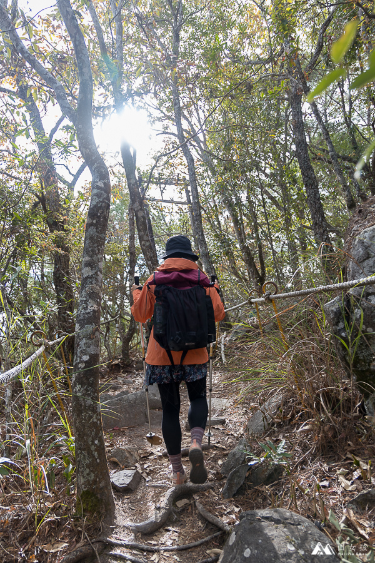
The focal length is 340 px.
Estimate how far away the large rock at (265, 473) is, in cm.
251.7
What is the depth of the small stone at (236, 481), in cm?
265.8
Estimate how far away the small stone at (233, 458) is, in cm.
287.1
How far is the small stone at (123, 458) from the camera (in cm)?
347.9
